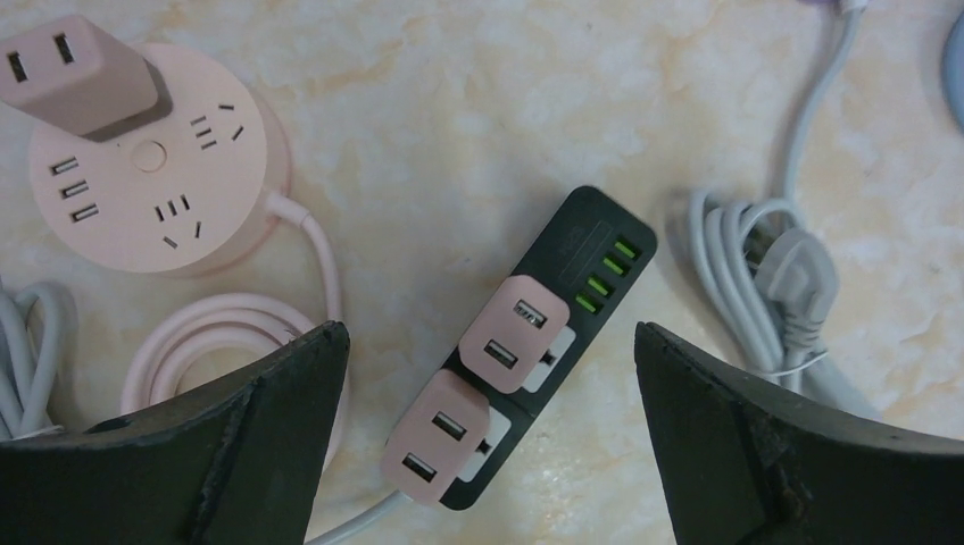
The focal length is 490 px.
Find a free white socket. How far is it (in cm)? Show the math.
Location: (151, 195)
Endpoints: (69, 246), (258, 98)
Size in pixels = sqrt((258 - 69)**2 + (246 - 98)**2) = 240 px
Actual size ~ 10.9 cm
Depth = focal length * actual size / size in pixels = 490 * 10.9 / 240 = 22.3 cm
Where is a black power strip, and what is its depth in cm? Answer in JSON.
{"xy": [590, 252], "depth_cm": 22.6}
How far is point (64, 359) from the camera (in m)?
0.25
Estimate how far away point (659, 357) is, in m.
0.13
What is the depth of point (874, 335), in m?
0.26
